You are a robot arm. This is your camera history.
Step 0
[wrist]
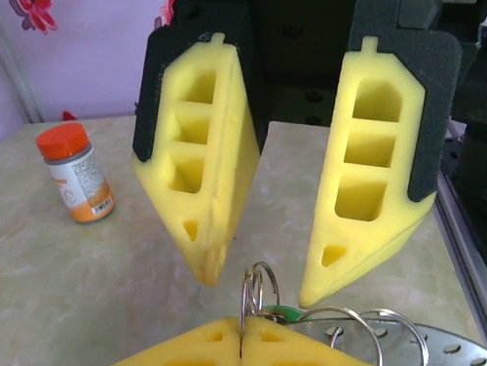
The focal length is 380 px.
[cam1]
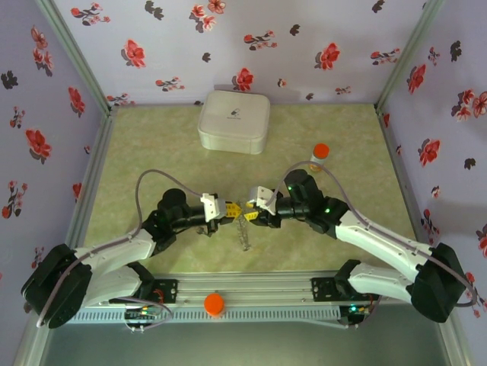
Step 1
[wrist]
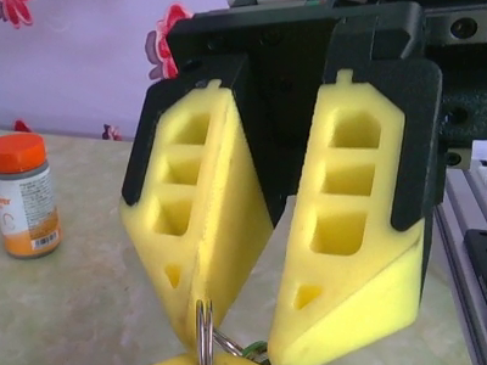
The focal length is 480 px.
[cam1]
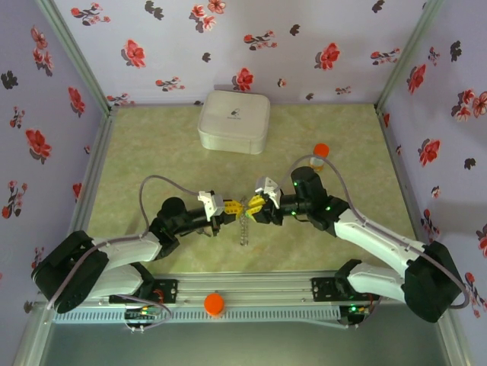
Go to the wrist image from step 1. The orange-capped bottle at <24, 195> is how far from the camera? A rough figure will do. 41 centimetres
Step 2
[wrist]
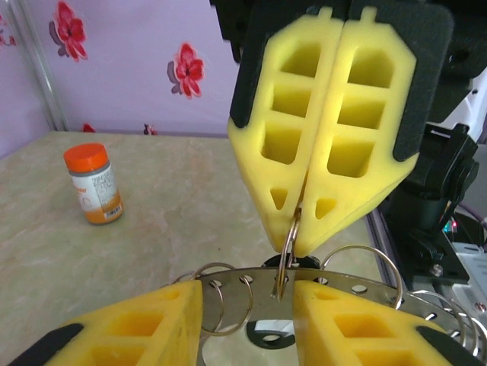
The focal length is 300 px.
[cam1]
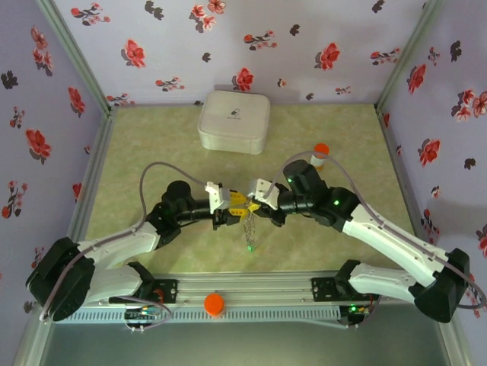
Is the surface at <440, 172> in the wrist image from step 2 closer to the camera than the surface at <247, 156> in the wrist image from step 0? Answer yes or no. no
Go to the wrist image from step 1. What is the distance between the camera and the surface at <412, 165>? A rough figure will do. 10 centimetres
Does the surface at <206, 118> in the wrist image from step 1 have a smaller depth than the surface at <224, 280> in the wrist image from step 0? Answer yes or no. yes
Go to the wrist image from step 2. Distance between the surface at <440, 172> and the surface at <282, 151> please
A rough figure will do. 30 centimetres
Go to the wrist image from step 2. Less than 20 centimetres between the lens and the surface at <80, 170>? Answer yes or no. no
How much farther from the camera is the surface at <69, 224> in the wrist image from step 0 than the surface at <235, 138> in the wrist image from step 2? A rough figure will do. 37 centimetres
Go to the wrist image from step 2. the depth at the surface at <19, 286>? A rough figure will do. 34 centimetres
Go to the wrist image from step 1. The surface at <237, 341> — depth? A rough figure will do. 35 centimetres
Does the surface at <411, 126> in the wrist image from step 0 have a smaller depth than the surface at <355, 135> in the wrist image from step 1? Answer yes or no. yes
